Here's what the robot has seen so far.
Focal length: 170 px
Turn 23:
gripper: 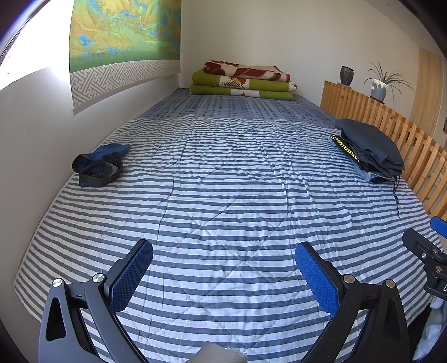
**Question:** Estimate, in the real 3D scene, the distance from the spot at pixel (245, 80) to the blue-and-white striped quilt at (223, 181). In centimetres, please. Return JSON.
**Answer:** {"answer_cm": 117.4}

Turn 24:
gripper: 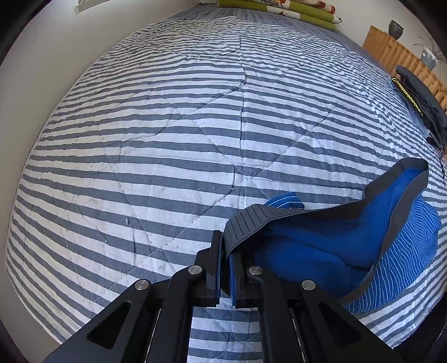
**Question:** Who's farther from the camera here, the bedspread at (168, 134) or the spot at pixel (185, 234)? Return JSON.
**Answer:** {"answer": "bedspread at (168, 134)"}

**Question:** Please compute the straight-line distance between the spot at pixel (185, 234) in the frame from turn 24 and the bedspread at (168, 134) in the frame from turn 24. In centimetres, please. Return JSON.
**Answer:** {"answer_cm": 11.1}

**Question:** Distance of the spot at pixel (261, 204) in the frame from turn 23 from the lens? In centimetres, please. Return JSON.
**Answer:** {"answer_cm": 37.7}

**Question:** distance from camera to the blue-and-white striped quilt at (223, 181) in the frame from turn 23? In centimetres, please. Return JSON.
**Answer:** {"answer_cm": 42.4}

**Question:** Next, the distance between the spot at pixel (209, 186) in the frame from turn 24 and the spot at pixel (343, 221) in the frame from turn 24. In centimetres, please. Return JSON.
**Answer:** {"answer_cm": 13.2}

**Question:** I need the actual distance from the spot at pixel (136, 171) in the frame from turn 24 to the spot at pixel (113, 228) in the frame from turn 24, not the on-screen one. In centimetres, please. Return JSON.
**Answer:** {"answer_cm": 6.2}

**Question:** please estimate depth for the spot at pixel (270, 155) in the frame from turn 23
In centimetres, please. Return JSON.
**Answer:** {"answer_cm": 52.7}

